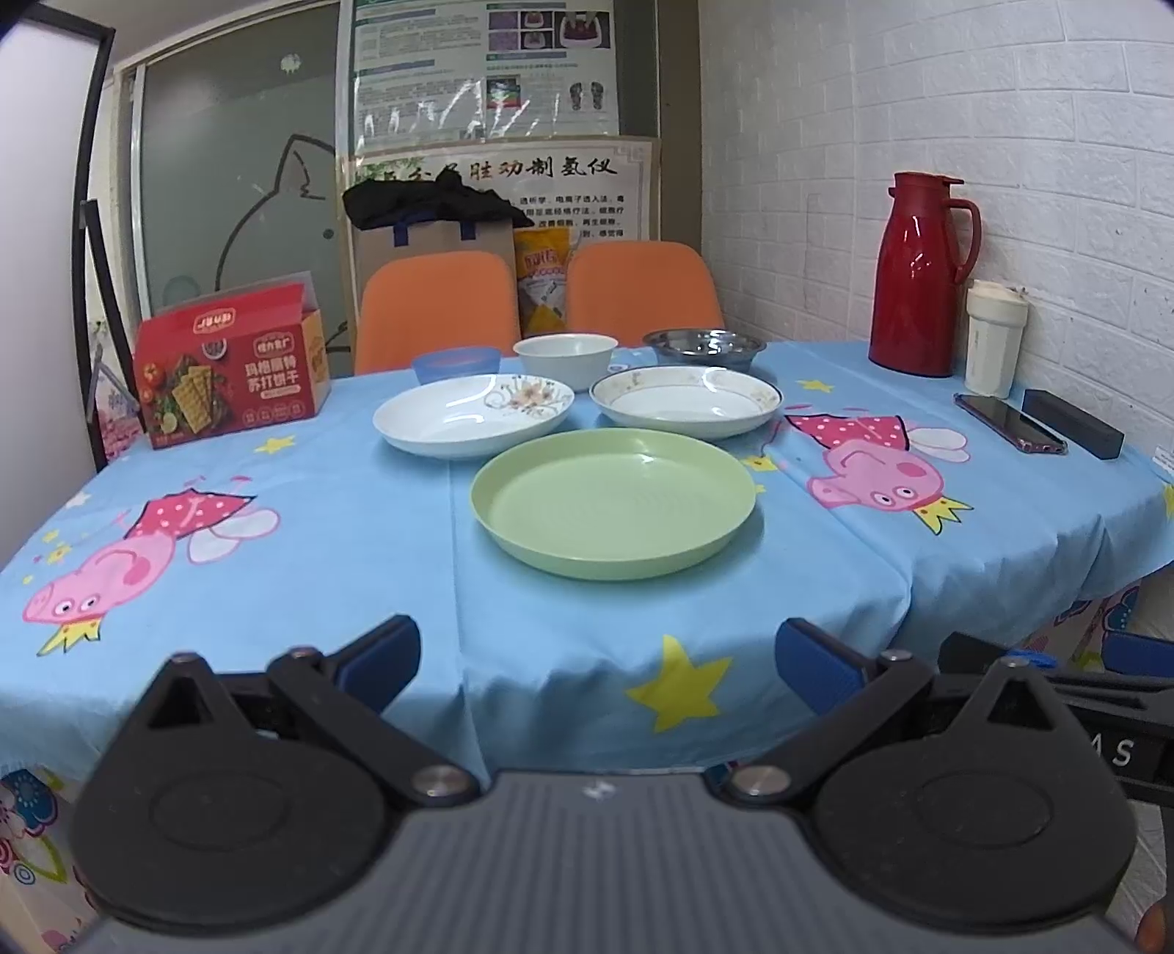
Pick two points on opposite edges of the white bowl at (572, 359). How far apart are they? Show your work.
True size ≈ 9.6 cm
Edge pixels: (522, 360), (610, 363)
Apparent size = √((610 − 522)² + (363 − 360)²) = 88 px
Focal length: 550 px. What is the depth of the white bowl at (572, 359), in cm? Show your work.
Distance from the camera = focal length × true size / apparent size = 550 × 9.6 / 88 = 60.0 cm
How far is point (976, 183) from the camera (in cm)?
57.9
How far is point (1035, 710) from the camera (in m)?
0.065
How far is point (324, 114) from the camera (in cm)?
121.8
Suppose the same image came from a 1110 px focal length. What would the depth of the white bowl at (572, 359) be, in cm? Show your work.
Distance from the camera = focal length × true size / apparent size = 1110 × 9.6 / 88 = 121.1 cm
